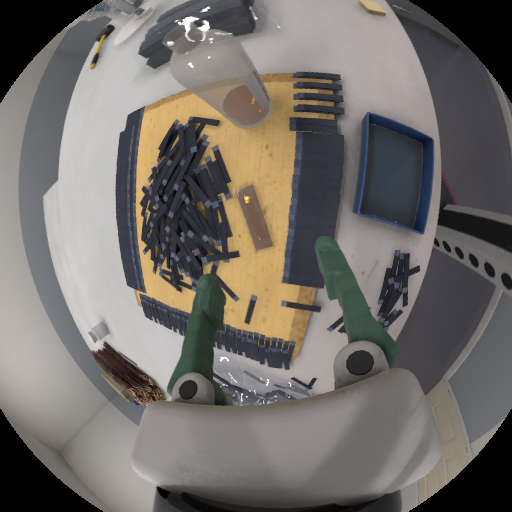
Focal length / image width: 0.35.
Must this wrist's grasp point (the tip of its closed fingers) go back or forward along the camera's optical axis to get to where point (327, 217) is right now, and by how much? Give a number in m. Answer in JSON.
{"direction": "forward", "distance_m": 0.069}

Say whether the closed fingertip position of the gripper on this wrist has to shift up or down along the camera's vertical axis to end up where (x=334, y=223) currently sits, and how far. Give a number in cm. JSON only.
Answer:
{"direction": "up", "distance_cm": 5.3}

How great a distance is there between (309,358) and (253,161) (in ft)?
1.118

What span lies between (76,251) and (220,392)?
2.776 feet

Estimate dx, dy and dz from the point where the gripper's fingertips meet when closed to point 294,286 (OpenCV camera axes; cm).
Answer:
(4.5, 3.0, 11.0)

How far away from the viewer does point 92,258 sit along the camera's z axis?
42.9 centimetres

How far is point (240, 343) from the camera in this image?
1.009ft

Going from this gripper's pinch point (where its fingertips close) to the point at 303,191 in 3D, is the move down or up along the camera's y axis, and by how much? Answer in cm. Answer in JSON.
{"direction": "up", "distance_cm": 9.1}

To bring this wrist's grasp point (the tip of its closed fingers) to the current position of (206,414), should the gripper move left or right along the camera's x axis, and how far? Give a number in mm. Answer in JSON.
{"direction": "left", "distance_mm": 22}

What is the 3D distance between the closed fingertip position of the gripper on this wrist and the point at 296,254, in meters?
0.105

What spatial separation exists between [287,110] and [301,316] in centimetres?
29.1

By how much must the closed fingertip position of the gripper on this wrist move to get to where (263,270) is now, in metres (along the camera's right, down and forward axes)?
(0.002, 0.008, 0.116)

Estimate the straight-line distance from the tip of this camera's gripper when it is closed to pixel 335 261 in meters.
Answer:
0.054

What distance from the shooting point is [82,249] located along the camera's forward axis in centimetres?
44.7

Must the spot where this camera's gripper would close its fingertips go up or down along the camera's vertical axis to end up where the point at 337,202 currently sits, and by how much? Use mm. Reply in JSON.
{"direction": "up", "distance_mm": 77}

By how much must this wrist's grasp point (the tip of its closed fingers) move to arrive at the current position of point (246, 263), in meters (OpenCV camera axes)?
(-0.022, -0.002, 0.120)

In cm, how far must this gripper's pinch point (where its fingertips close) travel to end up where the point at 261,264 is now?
11.4

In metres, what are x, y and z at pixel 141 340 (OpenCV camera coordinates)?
(-0.382, 0.282, 0.468)

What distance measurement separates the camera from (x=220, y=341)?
0.322 metres

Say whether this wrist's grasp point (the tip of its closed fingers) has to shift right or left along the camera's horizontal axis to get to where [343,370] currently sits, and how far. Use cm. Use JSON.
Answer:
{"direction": "right", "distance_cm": 1.9}
